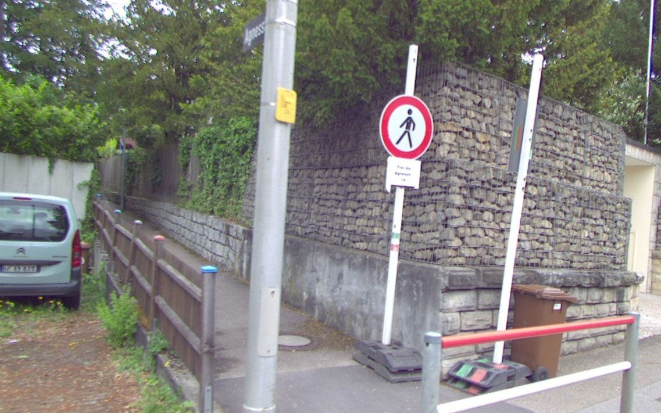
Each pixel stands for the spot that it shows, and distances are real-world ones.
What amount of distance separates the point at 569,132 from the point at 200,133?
29.2 feet

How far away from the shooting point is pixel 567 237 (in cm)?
694

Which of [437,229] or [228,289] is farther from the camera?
[228,289]

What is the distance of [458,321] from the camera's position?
17.4ft

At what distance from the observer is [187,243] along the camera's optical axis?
46.1 feet

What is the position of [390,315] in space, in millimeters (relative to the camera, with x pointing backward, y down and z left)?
(-5961, 1092, -630)

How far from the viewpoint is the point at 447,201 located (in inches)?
223

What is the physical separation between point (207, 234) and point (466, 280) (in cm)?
809

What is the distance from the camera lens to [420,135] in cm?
552

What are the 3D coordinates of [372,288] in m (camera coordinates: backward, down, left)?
(-6.35, 0.87, -0.47)

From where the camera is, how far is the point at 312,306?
25.0ft

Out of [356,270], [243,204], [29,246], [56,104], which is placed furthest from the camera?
[56,104]

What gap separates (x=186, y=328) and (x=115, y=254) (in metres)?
6.47

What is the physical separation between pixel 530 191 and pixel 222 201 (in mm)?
7540

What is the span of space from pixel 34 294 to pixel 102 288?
1.20 m

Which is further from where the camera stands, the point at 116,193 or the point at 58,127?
the point at 116,193

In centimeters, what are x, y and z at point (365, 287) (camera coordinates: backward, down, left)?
(-646, 88, -40)

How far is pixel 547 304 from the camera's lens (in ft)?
17.7

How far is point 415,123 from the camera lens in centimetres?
553

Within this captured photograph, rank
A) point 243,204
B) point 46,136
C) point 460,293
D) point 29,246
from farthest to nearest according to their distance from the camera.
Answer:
point 46,136
point 243,204
point 29,246
point 460,293

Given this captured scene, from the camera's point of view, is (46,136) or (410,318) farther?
(46,136)

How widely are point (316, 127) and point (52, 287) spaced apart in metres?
4.60

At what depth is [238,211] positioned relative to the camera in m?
11.4
